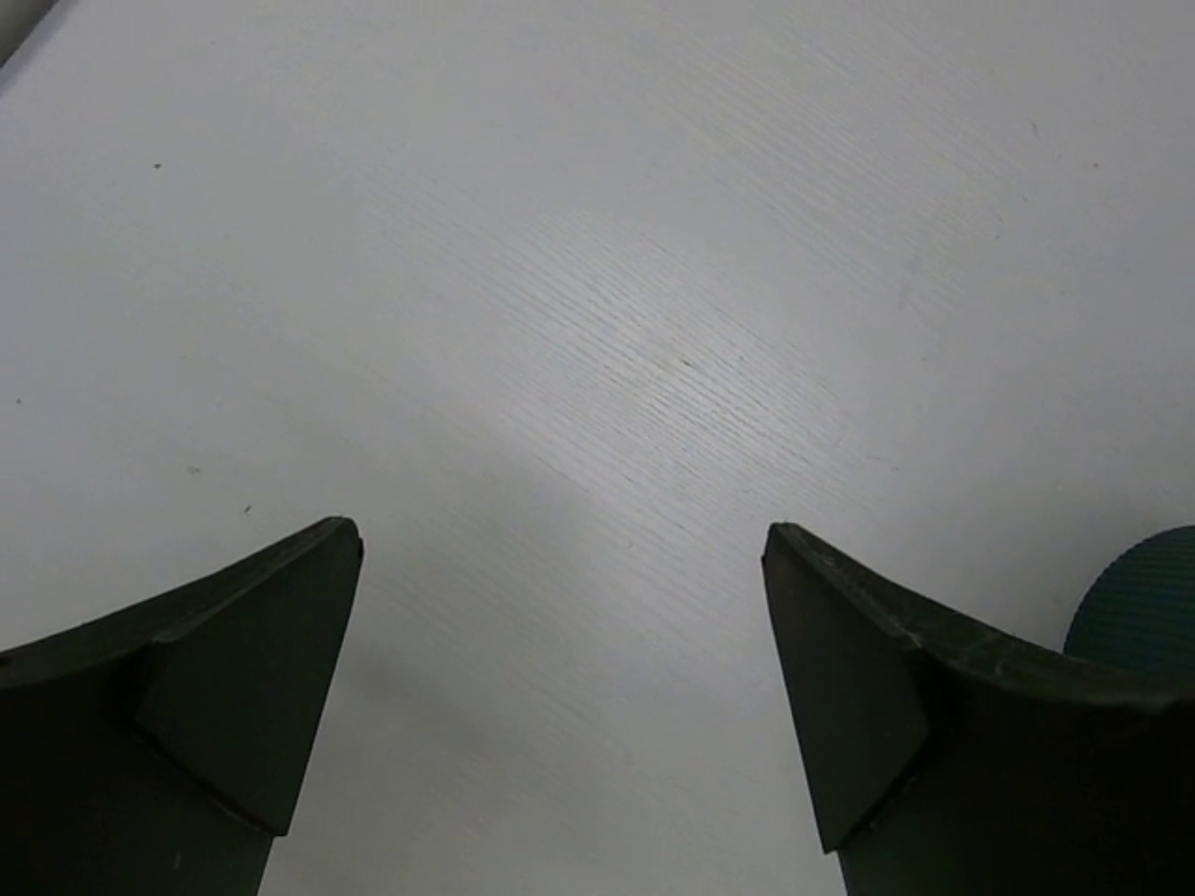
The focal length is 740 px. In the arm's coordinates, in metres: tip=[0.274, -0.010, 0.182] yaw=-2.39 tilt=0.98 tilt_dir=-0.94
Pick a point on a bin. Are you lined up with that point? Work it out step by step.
Bin: pixel (1151, 600)
Spot straight below the gripper: (509, 525)
Error right in the picture ~ 0.268 m
Error up in the picture ~ -0.033 m
Picture right, in the arm's axes = (cos(yaw), sin(yaw)) = (cos(-2.39), sin(-2.39)) = (-0.731, -0.683)
Picture up, in the arm's axes = (-sin(yaw), cos(yaw)) = (0.683, -0.731)
Move = error right * picture right + error up * picture up = 0.268 * (-0.731, -0.683) + (-0.033) * (0.683, -0.731) = (-0.218, -0.159) m
Target = tip + move = (0.274, -0.010) + (-0.218, -0.159) = (0.056, -0.169) m
Length of the move = sqrt((-0.218)**2 + (-0.159)**2) = 0.270 m
Lined up (within 0.02 m)? 0.270 >= 0.02, so no
